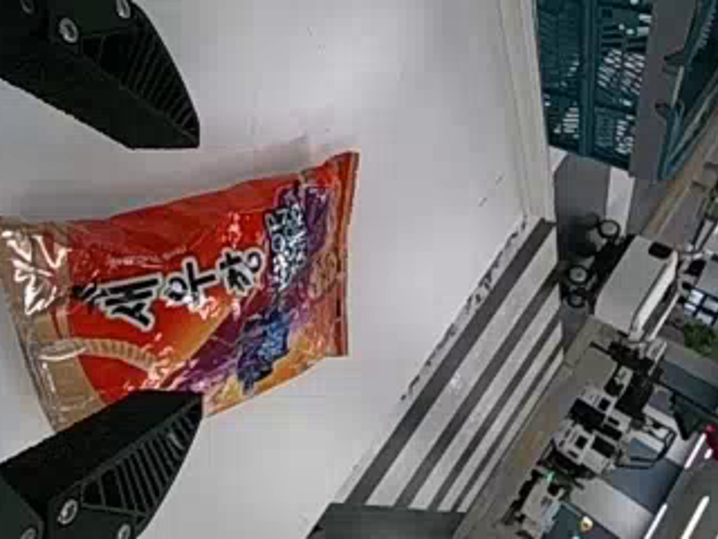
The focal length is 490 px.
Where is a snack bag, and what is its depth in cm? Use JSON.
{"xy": [180, 297], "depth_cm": 24.2}
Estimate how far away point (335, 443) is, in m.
0.580
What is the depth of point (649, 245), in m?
4.121
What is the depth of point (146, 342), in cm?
24.0
